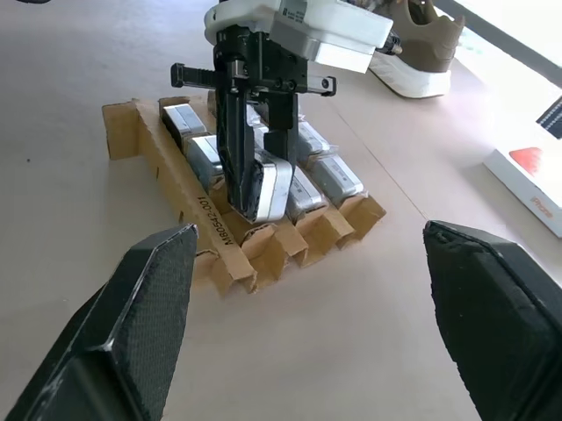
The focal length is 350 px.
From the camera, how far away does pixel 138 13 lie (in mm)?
447

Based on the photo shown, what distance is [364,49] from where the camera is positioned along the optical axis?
0.16 m

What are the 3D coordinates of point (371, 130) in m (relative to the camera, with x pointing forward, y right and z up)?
(0.424, 0.115, 0.095)

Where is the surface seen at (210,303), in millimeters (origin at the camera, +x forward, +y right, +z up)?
(227, -43, -63)

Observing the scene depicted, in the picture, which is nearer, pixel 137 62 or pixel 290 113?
pixel 290 113

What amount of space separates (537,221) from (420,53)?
0.25 metres

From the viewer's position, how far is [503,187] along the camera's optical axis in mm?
416

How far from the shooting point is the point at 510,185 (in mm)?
408

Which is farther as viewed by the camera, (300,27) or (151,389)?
(300,27)

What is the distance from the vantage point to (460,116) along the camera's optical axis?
50.8 cm

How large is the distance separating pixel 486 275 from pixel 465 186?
0.38m

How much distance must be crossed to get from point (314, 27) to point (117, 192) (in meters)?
0.19

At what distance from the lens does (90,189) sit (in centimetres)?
26.1

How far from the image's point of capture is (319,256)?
10.59 inches

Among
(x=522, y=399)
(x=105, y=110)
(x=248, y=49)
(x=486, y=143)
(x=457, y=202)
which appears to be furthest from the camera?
(x=486, y=143)

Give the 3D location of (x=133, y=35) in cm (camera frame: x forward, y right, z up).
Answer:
(41.2, -17.0, 20.5)

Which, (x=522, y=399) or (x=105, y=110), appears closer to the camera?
(x=522, y=399)

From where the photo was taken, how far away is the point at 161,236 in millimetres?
86

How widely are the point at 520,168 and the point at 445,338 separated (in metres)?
0.40

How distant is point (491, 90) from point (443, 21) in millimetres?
235

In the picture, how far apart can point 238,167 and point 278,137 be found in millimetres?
40

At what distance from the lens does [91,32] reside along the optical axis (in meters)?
0.39

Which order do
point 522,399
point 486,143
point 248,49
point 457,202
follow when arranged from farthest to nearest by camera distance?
point 486,143, point 457,202, point 248,49, point 522,399
